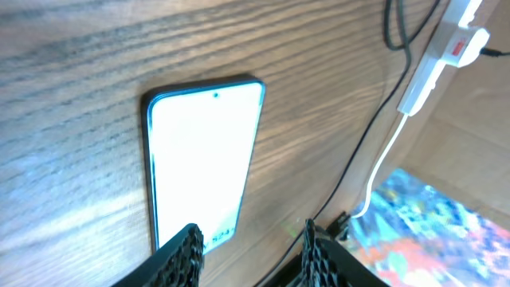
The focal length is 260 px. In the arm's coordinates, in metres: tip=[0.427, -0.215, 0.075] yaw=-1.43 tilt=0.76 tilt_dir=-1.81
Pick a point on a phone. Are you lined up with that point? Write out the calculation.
Phone: at (201, 115)
Where the gripper would land if lowered vertically: (164, 141)
Error right in the picture ≈ 0.022 m
Error up in the picture ≈ 0.007 m
Picture right, in the arm's axes = (cos(yaw), sin(yaw)) = (cos(-1.43), sin(-1.43)) = (0.140, -0.990)
Picture up, in the arm's axes = (-sin(yaw), cos(yaw)) = (0.990, 0.140)
Move = error right * picture right + error up * picture up = 0.022 * (0.140, -0.990) + 0.007 * (0.990, 0.140) = (0.010, -0.021) m
Target = tip + move = (0.427, -0.215) + (0.010, -0.021) = (0.437, -0.236) m
Length of the move = sqrt(0.010^2 + (-0.021)^2) = 0.023 m
Lined up (within 0.02 m)? 0.023 >= 0.02, so no
